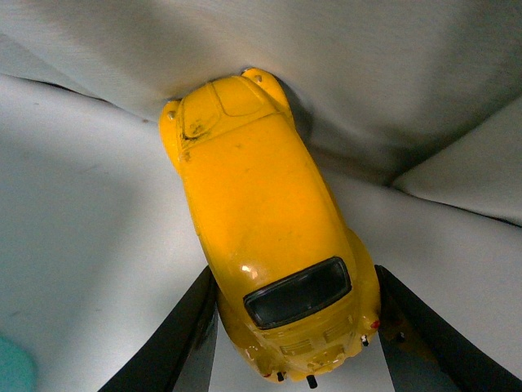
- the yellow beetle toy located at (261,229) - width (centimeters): 3.3
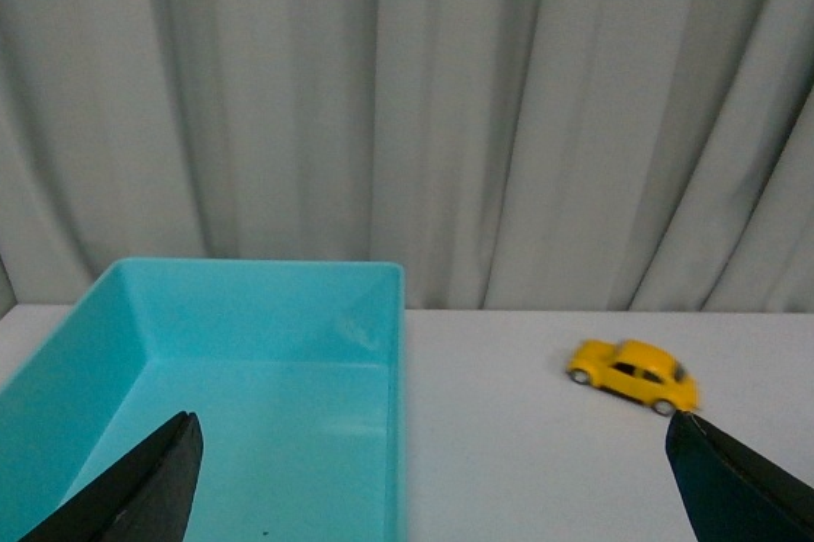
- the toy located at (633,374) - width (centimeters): 4.9
